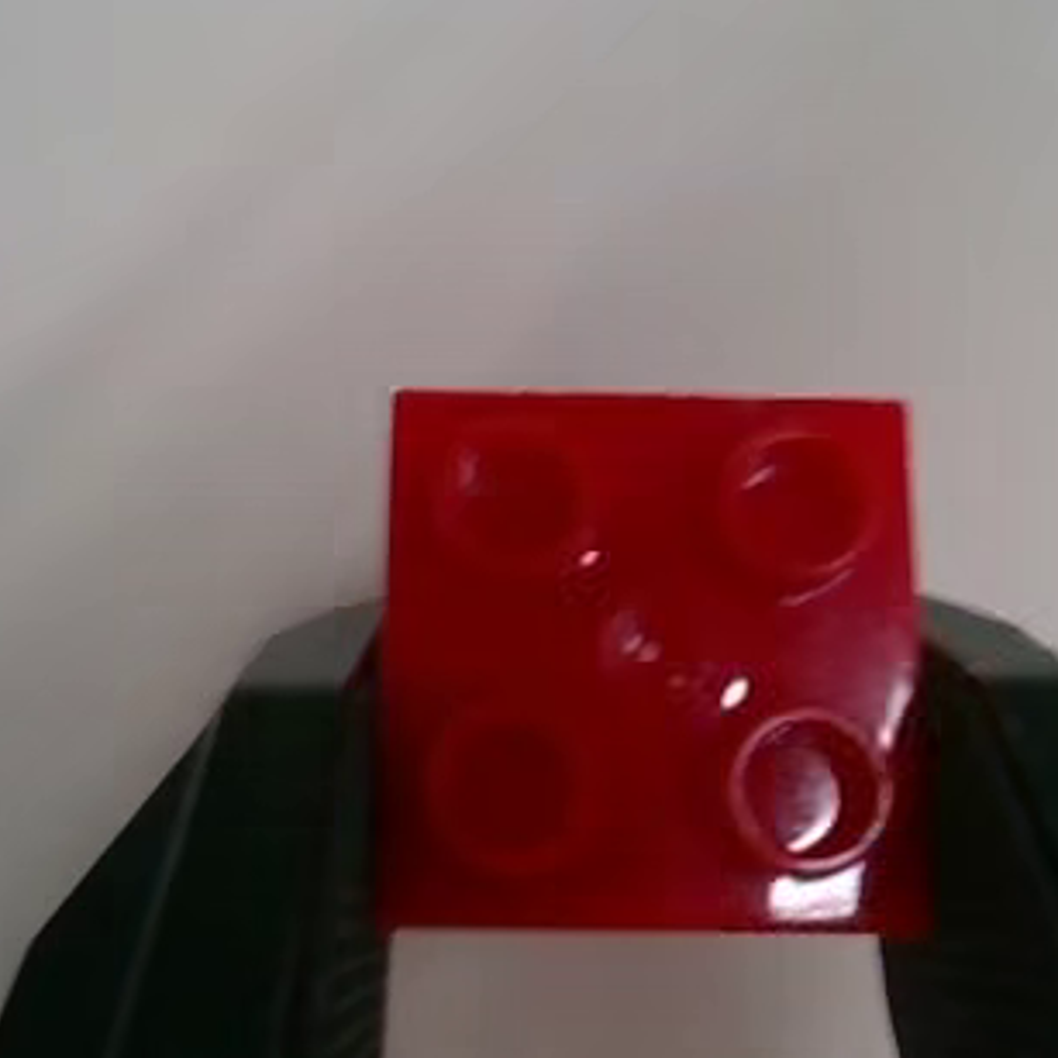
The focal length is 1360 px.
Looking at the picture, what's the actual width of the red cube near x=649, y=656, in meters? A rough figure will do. 0.03 m.
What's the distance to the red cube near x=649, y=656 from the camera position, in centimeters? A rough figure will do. 8 cm.
